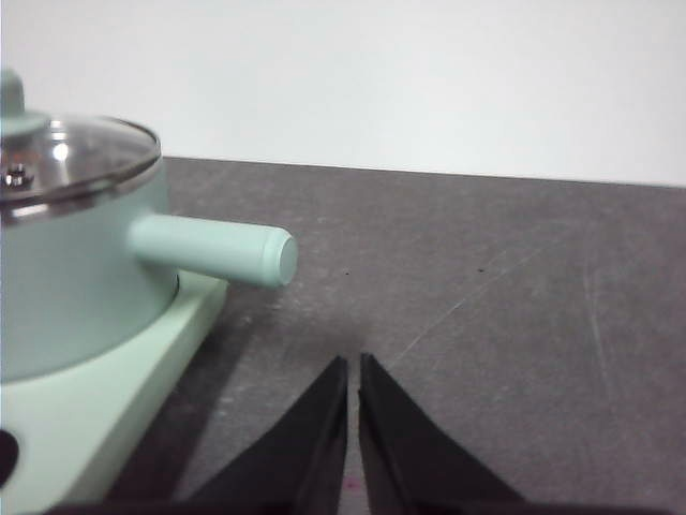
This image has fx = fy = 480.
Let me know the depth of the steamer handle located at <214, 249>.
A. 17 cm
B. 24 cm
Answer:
B
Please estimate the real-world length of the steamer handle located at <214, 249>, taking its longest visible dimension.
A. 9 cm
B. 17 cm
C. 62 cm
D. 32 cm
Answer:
A
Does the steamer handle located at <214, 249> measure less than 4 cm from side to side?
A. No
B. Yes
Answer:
B
